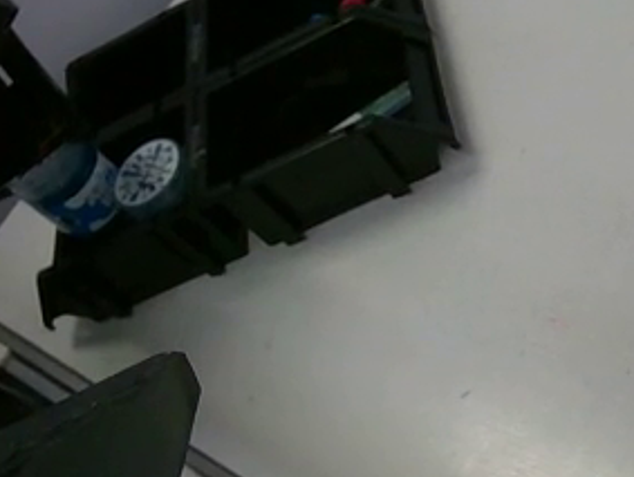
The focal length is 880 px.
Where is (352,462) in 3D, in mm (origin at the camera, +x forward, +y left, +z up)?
(540, -22, -137)

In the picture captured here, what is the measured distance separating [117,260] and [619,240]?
364 millimetres

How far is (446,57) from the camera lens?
68.8 cm

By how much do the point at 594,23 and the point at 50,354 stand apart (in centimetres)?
50.3

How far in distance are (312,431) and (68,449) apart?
1.539 ft

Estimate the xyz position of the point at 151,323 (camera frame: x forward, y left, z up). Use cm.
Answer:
(70.9, 12.5, -6.6)

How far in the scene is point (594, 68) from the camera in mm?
597

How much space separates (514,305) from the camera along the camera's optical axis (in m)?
0.534

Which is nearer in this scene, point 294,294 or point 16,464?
point 16,464

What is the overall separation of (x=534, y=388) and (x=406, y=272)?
13.5 centimetres

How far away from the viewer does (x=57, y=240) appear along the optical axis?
77.0cm

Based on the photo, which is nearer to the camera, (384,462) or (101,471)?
(101,471)

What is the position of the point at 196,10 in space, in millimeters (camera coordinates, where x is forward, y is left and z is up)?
(761, 97, 189)

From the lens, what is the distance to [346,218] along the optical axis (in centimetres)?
65.4

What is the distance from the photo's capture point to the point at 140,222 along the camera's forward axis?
2.128 ft

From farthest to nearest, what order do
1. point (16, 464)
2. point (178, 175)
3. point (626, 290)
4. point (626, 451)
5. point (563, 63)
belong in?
point (178, 175) > point (563, 63) > point (626, 290) > point (626, 451) > point (16, 464)

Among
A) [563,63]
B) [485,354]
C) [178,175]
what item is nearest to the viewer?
[485,354]

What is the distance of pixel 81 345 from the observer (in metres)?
0.742

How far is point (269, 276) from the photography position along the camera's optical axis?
66.5cm

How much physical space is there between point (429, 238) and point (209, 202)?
5.97 inches

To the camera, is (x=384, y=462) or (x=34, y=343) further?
(x=34, y=343)

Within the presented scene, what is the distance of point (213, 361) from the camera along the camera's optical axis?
25.64 inches
